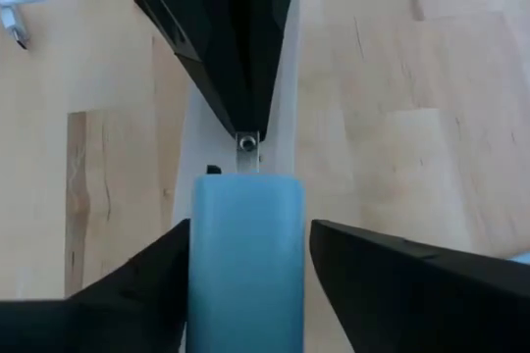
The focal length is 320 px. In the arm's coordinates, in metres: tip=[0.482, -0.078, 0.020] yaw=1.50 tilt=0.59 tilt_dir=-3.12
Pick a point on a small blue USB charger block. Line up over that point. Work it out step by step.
Small blue USB charger block: pixel (246, 241)
Where the gripper would land: (253, 232)
Offset right in the image ≈ -0.003 m
Offset up in the image ≈ -0.003 m
Image right, in the arm's axes = (cos(yaw), sin(yaw)) = (cos(1.50), sin(1.50)) = (0.071, 0.997)
Image up, in the arm's axes = (-sin(yaw), cos(yaw)) = (-0.997, 0.071)
Move = offset right * image right + offset up * image up = -0.003 * (0.071, 0.997) + (-0.003) * (-0.997, 0.071) = (0.003, -0.003) m
Goal = tip + move = (0.482, -0.078) + (0.003, -0.003) = (0.485, -0.081) m
Distance to move = sqrt(0.003^2 + (-0.003)^2) = 0.004 m
Lined up before moving (within 0.02 m)? 0.004 < 0.02, so yes
